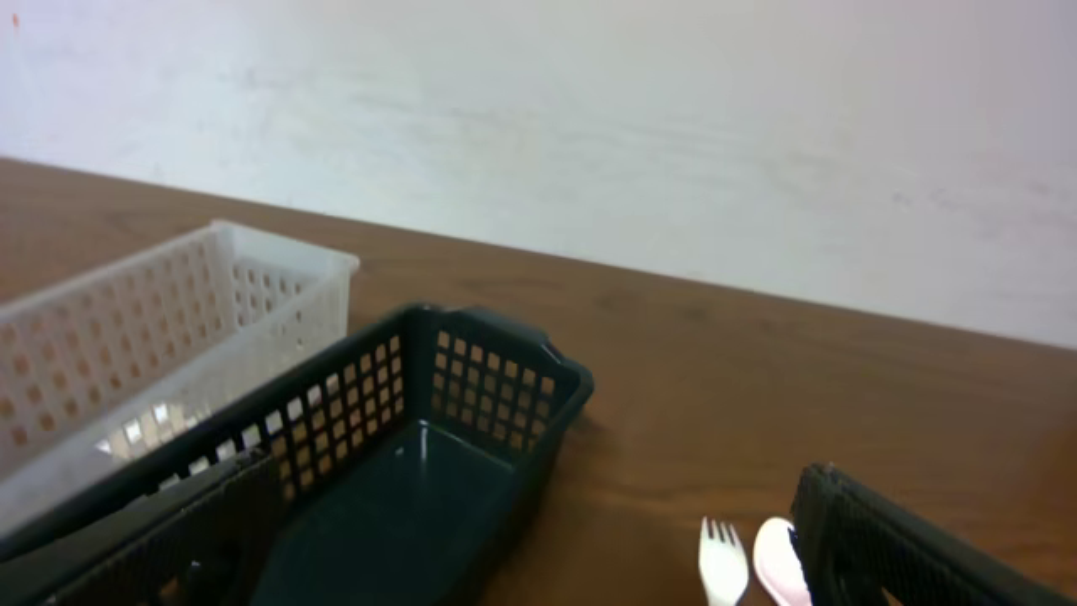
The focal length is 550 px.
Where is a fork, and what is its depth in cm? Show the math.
Location: (724, 563)
Edges: (699, 561), (746, 561)
Size in pixels = 746 - 699 = 47 px
Real size ~ 2.7 cm
Distance = focal length * real size / size in pixels = 550 * 2.7 / 47 = 31.6 cm
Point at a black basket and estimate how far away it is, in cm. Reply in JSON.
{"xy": [409, 426], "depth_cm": 35.5}
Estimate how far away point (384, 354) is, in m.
0.32
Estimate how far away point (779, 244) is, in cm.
57.9
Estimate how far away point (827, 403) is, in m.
0.45
